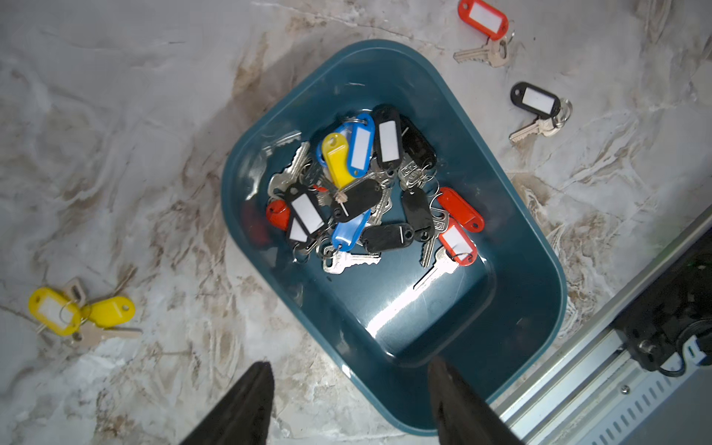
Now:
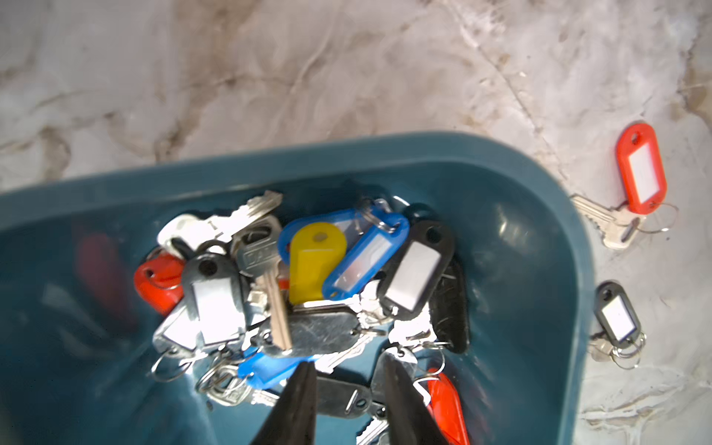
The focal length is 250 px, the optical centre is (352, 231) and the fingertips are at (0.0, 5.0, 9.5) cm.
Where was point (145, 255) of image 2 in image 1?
[266, 204]
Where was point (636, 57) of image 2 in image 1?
out of view
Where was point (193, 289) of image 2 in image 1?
[292, 206]
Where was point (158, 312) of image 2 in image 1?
[283, 230]
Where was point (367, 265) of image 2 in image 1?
[364, 149]
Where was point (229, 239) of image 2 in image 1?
[296, 178]
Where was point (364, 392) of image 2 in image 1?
[406, 226]
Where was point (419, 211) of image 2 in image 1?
[374, 108]
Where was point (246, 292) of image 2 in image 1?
[316, 200]
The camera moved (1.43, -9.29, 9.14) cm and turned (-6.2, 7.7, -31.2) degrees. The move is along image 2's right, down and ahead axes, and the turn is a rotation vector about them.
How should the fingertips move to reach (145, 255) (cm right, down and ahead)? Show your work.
In image 1: (266, 204)
Lens distortion: small
Without the rotation = (266, 204) rotated by (6.2, -7.7, 31.2) degrees = (262, 122)
Shift in y = 122 - 255 = -133 px
Pixels from centre = 122 - 231 = -109 px
Depth = (focal length * move down - pixels from centre * move ahead) / shift = (250 * (-9.29) - (-109) * 9.14) / (-133) = (-2322.5 - (-996.26)) / (-133) = -1326.24 / (-133) = 10.0 cm
Right of the camera = (x - centre x) * depth / focal length = (145 - 352) * 10.0 / 250 = -8.3 cm
Down from the camera = (y - centre y) * depth / focal length = (255 - 231) * 10.0 / 250 = 1.0 cm
Offset = (right, down, depth) - fingertips = (-8.3, 1.0, 10.0) - (0.0, 5.0, 9.5) = (-8.3, -4.0, 0.5) cm
Between the fingers? no
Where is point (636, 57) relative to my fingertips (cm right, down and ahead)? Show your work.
In image 1: out of view, so can't triangulate
Estimated depth ~ 12.0 cm
Right of the camera ~ 13.6 cm
Down from the camera ~ -7.8 cm
Offset = (right, down, depth) - fingertips = (13.6, -7.8, 12.0) - (0.0, 5.0, 9.5) = (13.6, -12.8, 2.5) cm
Between the fingers? no
